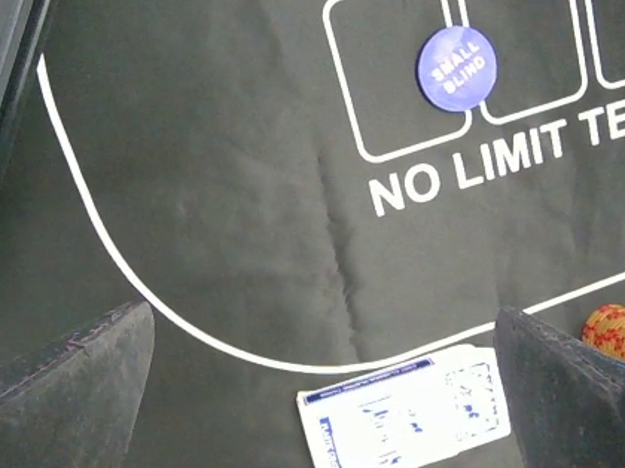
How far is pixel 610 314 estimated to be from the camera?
0.377 metres

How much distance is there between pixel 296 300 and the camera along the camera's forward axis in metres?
0.350

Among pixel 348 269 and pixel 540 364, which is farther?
pixel 348 269

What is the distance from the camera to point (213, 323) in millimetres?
344

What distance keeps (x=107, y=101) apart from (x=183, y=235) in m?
0.081

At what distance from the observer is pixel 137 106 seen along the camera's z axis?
313 millimetres

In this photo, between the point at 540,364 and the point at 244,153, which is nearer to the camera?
the point at 540,364

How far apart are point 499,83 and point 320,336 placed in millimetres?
186

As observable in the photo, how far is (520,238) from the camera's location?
1.206ft

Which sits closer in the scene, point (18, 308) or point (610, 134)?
point (18, 308)

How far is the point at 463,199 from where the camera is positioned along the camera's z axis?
13.99 inches

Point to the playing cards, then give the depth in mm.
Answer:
(408,416), 358 mm

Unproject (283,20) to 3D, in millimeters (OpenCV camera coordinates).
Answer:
(-15, -115, 317)

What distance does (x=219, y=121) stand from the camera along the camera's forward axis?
32.2 cm

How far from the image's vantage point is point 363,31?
1.067 feet

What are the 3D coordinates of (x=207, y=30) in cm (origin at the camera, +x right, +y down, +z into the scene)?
(-5.5, -10.8, 31.1)

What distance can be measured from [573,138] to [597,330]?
0.418ft

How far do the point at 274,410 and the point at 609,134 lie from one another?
10.79 inches
